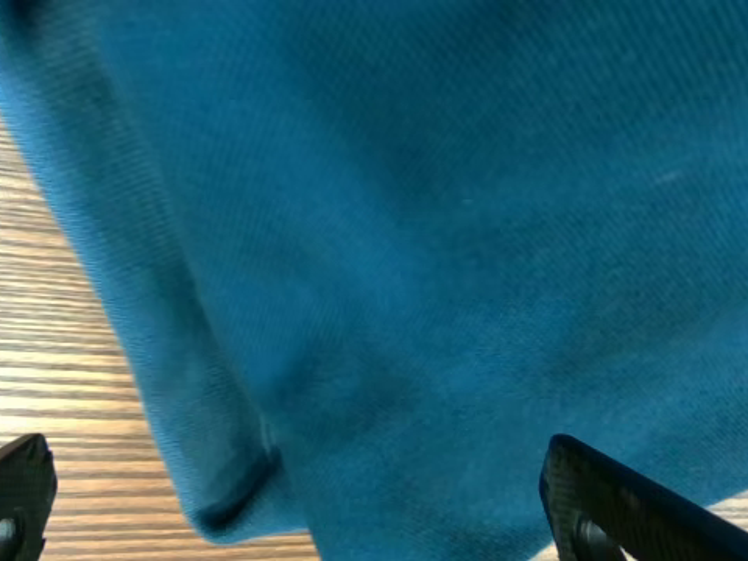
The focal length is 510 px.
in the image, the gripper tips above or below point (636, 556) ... Above
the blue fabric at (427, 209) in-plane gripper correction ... Right by 2.9 cm / up by 3.7 cm
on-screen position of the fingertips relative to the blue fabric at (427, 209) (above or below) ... Below
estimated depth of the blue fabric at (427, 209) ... 11.3 cm
